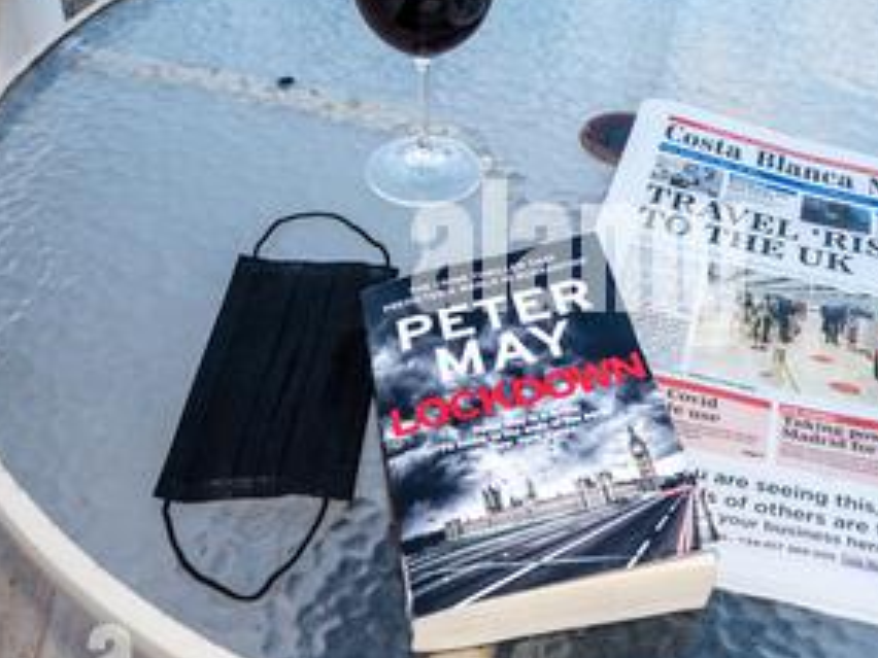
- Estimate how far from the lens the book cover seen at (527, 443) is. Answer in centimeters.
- It's about 79.3 centimeters away.
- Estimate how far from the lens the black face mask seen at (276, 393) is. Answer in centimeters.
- It's about 83.9 centimeters away.
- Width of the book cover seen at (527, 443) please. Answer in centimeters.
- Close to 13.1 centimeters.
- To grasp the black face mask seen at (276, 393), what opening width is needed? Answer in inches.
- Approximately 3.4 inches.
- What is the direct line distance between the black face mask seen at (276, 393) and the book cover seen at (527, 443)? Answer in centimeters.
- ~13.3 centimeters
